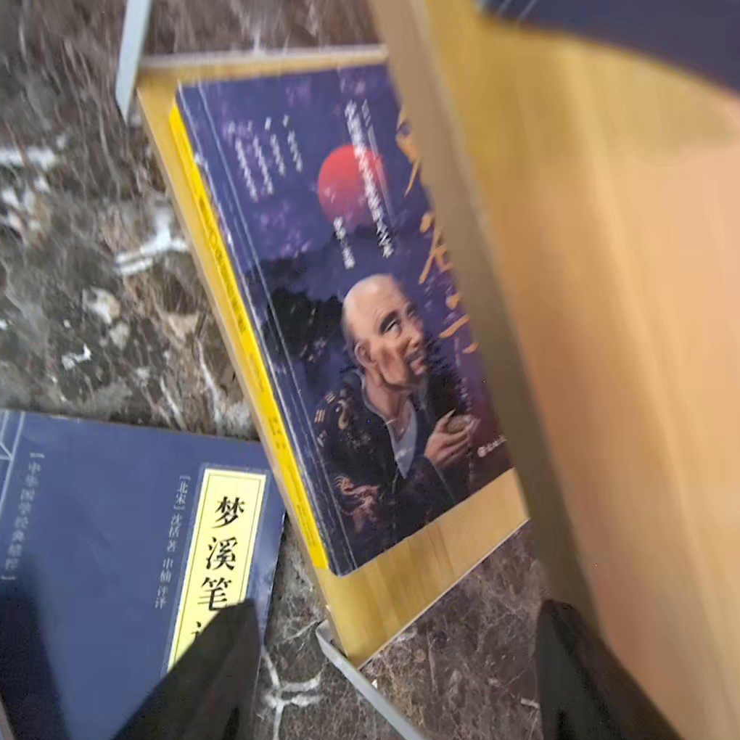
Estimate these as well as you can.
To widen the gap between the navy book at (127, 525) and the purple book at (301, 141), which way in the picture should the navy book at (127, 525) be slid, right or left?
Left

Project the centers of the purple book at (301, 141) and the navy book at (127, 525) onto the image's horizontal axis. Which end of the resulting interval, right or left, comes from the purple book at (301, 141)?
Right

